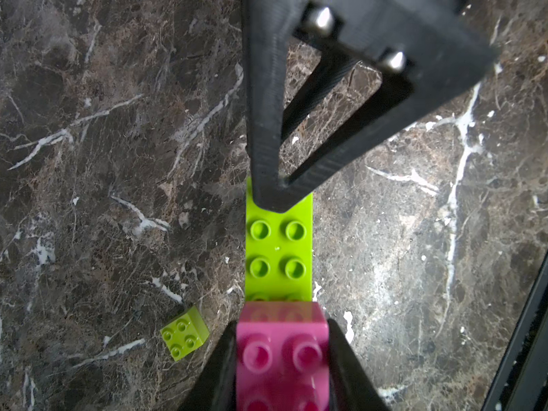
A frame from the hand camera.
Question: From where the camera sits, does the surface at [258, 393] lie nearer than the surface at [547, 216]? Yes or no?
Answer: Yes.

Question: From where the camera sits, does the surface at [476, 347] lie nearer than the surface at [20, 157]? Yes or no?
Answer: Yes.

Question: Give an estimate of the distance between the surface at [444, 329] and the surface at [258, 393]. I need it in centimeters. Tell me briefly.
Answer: Around 22.8 cm, point to point.

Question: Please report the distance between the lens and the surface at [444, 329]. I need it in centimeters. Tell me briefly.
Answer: About 22.0 cm from the camera.

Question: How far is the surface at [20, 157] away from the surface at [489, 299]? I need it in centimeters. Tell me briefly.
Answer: Roughly 50.4 cm in a straight line.

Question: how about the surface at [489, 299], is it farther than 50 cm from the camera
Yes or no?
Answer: No.

